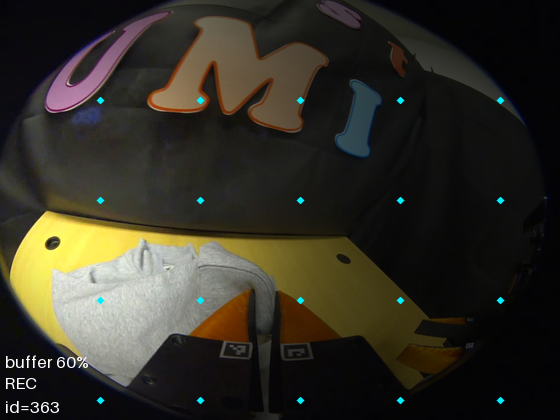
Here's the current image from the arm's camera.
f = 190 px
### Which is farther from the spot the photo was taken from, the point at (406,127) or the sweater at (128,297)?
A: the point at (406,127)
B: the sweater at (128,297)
A: the point at (406,127)

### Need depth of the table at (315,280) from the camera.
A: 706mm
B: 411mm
B: 411mm

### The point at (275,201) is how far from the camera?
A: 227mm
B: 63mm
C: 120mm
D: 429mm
D: 429mm

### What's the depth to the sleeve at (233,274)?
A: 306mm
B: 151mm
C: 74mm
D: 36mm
B: 151mm

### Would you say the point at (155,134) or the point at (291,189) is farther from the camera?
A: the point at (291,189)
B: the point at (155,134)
A: the point at (291,189)

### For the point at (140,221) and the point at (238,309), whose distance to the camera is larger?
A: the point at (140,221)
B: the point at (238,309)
A: the point at (140,221)

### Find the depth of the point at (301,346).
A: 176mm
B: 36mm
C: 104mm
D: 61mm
D: 61mm

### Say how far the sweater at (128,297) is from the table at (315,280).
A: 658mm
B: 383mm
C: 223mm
B: 383mm

